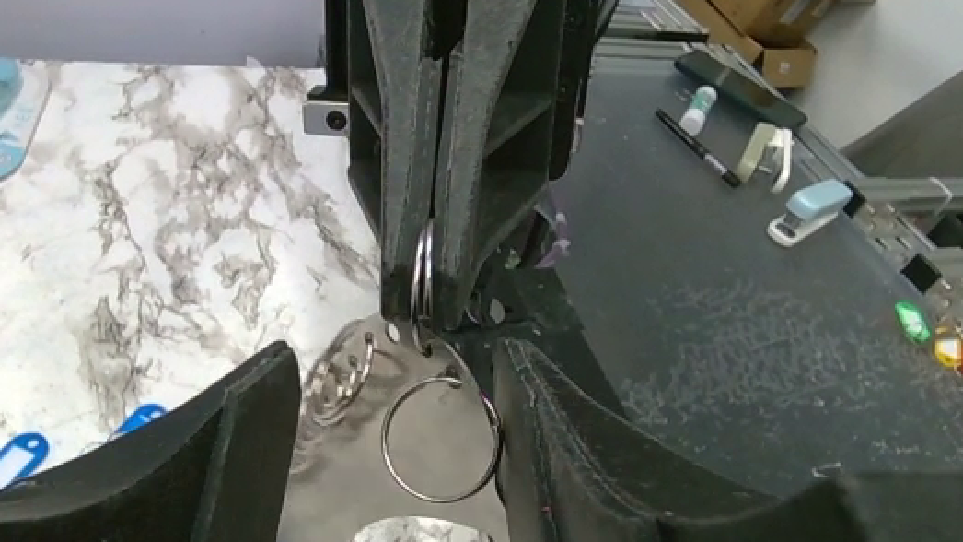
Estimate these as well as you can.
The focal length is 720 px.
[request] Left/right offset of the blue tag near (x=24, y=450) with respect to the end effector?
[reply] Probably 21.6 cm left.
[request] In the direction the gripper is pointing, how far off is the blue tag near (x=24, y=450)?
[reply] About 9.6 cm along the axis.
